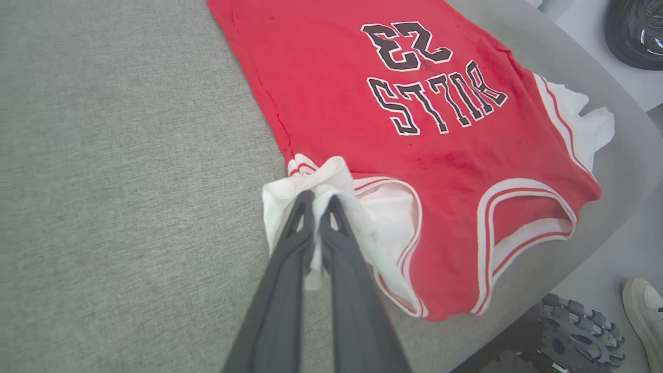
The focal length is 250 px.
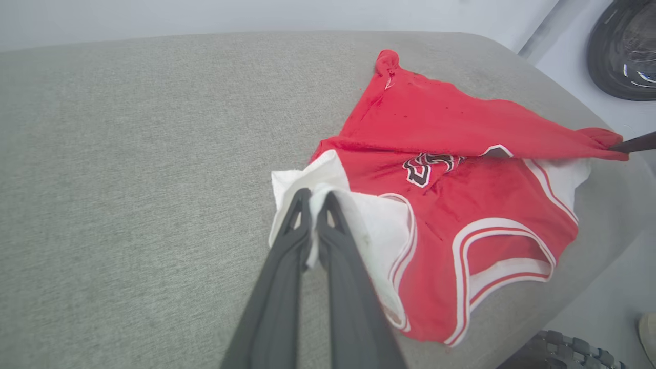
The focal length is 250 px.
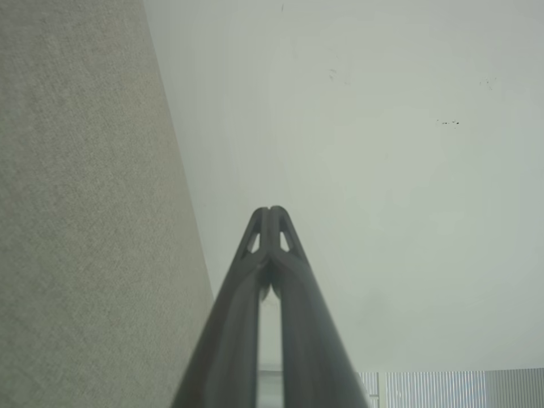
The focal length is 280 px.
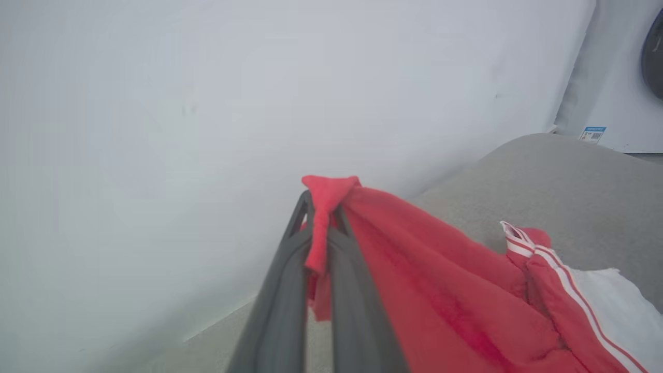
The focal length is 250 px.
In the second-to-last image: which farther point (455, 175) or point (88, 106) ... Point (455, 175)
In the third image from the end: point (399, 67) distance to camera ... 14.5 inches
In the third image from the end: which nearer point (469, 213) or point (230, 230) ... Point (230, 230)
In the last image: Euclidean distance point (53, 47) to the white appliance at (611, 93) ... 57.1 inches
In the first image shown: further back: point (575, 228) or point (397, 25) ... Point (397, 25)
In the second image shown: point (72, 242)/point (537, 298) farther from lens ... Point (537, 298)
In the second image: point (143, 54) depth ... 12.1 inches
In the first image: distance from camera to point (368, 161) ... 8.0 inches
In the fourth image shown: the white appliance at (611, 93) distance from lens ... 33.7 inches
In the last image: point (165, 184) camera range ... 14.1 inches
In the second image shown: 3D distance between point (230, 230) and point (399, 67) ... 12.8 inches
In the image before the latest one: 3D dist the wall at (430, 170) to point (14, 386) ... 26.9 inches
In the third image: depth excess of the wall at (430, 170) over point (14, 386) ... 17.8 inches
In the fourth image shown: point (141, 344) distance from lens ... 18.5 inches
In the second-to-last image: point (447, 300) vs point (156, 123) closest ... Point (156, 123)
